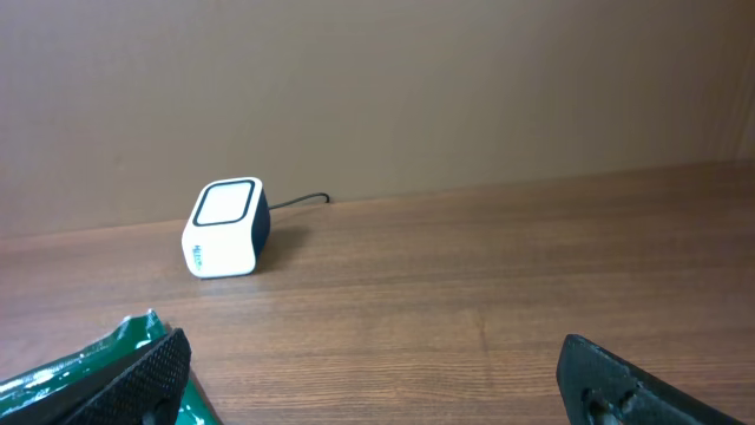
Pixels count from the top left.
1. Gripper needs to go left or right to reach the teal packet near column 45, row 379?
left
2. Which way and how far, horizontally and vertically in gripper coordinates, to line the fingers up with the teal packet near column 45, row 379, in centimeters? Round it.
left 29, down 20
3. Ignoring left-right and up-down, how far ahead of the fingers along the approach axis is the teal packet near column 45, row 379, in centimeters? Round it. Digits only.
17
